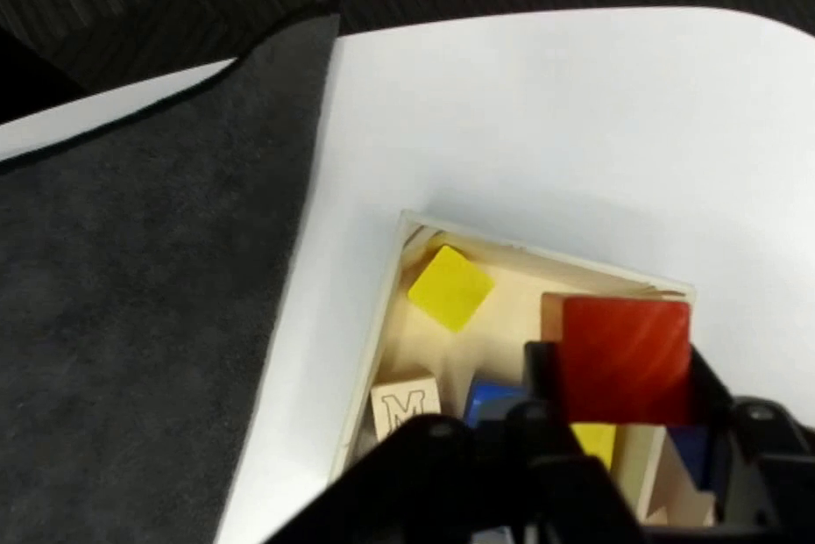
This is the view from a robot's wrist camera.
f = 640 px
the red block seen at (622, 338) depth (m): 0.152
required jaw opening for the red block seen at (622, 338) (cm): 3.1
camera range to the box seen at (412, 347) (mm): 323
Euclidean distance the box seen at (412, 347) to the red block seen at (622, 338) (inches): 7.3
